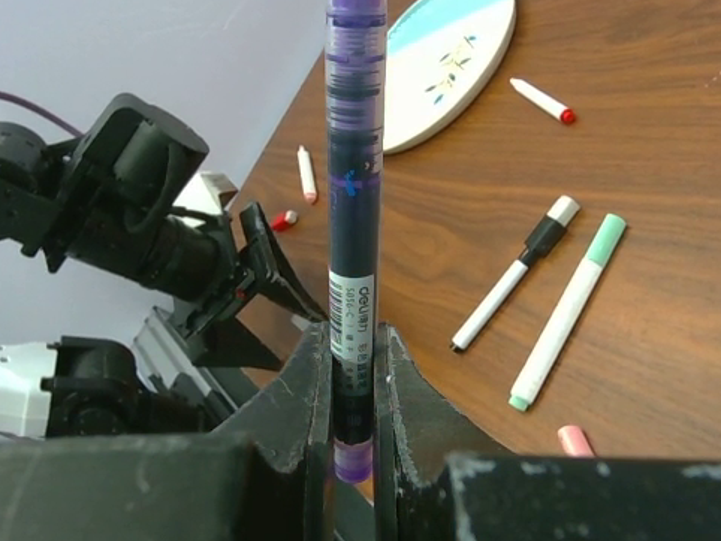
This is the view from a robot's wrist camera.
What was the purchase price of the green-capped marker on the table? The photo does not show what the marker cost, so its price cannot be determined.
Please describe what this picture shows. The picture shows a gripper holding a purple and dark pen upright above a wooden table on which several markers and a white and light blue plate-like object lie, with black and white robotic equipment at the left.
How far is the dark purple pen near (x=355, y=124) from the red cap near (x=283, y=218)? I need it in metres. 0.543 metres.
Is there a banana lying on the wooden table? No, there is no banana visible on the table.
Range to the surface at (x=374, y=299)? I need it in metres. 0.116 metres.
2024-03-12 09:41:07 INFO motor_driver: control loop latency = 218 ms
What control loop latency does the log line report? The log line reports a control loop latency of 218 ms.
